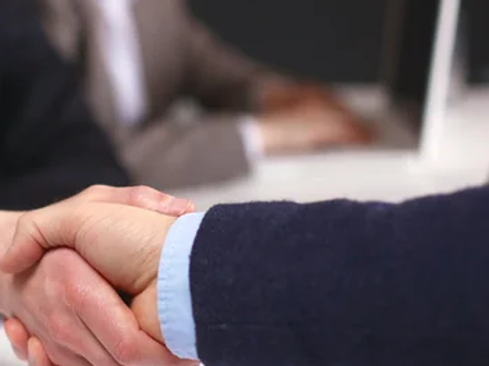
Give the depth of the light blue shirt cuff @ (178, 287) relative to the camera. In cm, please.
about 75.8 centimetres

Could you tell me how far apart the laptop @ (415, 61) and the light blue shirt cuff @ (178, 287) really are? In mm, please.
about 690 millimetres

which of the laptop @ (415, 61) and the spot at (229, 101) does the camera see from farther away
the spot at (229, 101)

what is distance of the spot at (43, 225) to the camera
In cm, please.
about 82.0 centimetres

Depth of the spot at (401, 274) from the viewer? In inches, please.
about 27.8 inches

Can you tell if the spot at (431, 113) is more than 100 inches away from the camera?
no

